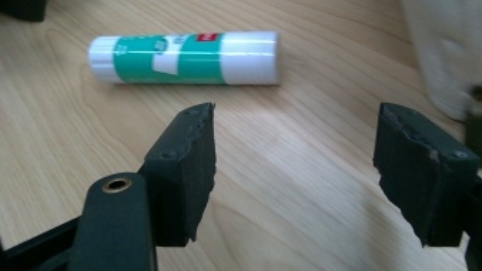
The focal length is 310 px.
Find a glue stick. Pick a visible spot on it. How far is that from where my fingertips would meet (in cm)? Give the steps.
Where the fingertips would meet: pixel (294, 130), depth ≈ 11.2 cm
Glue stick: pixel (230, 57), depth ≈ 14.3 cm
Ahead = object depth − fingertip depth = 14.3 − 11.2 = 3.1 cm
Right of the fingertips ≈ -2.7 cm
Down from the fingertips ≈ -3.1 cm
Distance = √(ahead² + right² + down²) = √(3.1² + (-2.7)² + (-3.1)²) = 5.1 cm
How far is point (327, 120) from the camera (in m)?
0.141
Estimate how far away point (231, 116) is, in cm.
15.0
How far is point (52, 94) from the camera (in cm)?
17.6
